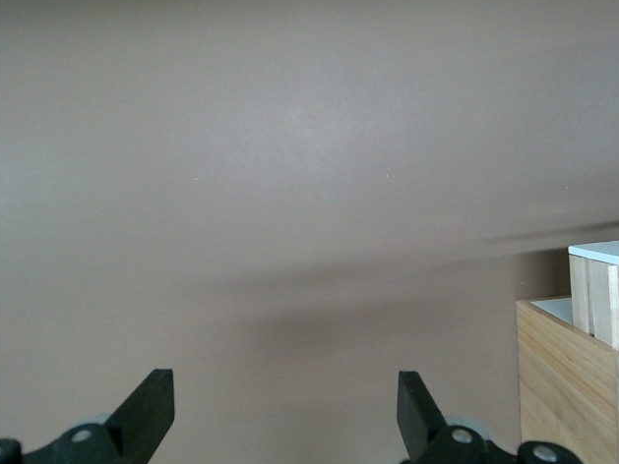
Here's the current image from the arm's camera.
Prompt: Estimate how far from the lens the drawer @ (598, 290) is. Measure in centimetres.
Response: Its depth is about 41.2 centimetres.

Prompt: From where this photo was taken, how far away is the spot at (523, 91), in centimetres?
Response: The camera is 52.4 centimetres from the spot at (523, 91).

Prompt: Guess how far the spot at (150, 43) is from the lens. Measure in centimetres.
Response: I'd say 52.8 centimetres.

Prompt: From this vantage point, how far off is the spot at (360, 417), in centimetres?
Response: Depth: 59.5 centimetres.

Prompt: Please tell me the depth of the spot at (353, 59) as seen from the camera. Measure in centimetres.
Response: Looks like 52.4 centimetres.

